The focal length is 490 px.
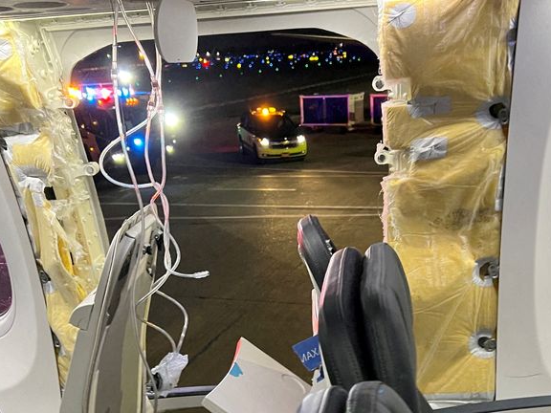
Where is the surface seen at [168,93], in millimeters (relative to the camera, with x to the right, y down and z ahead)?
(-4037, -4290, 18539)

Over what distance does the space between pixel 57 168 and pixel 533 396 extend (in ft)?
8.07

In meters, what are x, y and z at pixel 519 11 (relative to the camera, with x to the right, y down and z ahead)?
(0.91, -0.73, 1.83)

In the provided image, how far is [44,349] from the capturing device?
259 cm

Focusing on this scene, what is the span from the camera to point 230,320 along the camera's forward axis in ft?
12.5

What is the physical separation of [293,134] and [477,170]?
22.1ft

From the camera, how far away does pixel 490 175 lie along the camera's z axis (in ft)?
6.68

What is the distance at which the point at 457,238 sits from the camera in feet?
7.09

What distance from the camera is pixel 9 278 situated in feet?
9.26

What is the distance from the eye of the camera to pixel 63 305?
2529mm

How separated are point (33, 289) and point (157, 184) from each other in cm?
138

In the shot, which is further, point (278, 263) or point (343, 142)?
point (343, 142)

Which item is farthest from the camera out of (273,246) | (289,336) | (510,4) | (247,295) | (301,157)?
(301,157)

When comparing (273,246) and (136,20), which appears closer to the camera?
(136,20)

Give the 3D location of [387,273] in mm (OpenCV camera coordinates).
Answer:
(236, 141, 1030)

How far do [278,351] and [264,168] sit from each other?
5545 millimetres

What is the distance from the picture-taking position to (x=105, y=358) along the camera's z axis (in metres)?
1.40

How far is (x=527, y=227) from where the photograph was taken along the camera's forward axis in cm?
208

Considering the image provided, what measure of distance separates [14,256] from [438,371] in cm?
217

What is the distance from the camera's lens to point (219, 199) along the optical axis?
7.07 meters

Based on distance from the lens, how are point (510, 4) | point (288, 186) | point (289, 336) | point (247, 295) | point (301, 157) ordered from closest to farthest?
point (510, 4)
point (289, 336)
point (247, 295)
point (288, 186)
point (301, 157)

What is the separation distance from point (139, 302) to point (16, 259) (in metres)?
1.30

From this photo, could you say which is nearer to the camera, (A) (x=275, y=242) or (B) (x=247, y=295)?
(B) (x=247, y=295)
